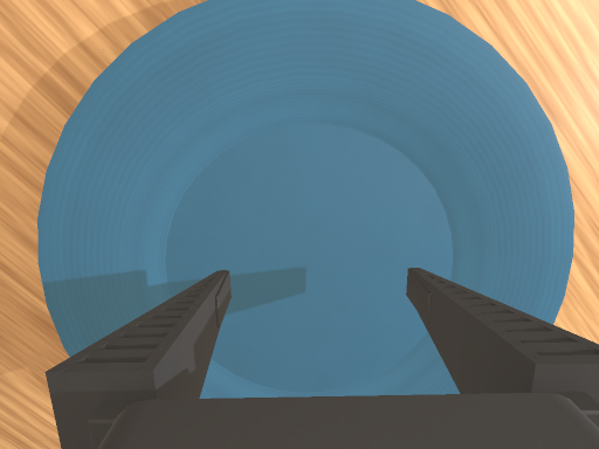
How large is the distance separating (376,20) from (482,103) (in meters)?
0.057

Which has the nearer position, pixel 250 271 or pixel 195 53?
pixel 195 53

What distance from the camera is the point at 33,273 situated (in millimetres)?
181

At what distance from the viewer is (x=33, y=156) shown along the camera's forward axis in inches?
6.56

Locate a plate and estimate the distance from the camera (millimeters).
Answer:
(305, 191), 172 millimeters

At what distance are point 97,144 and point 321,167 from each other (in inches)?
3.77

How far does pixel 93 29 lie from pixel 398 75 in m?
0.129

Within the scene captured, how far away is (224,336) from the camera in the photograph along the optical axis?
19.1cm

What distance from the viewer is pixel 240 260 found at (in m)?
0.180

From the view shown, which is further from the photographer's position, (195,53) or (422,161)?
(422,161)

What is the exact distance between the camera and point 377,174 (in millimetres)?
171

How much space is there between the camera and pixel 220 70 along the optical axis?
0.490 feet

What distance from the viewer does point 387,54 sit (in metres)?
0.150

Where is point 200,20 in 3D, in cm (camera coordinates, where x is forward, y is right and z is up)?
(14.1, -3.8, 7.9)

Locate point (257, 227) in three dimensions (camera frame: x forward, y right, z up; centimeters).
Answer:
(17.6, -2.0, -0.1)

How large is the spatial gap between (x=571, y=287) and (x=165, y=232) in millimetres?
211

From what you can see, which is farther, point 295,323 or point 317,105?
point 295,323

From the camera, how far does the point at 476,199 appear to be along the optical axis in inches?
6.74
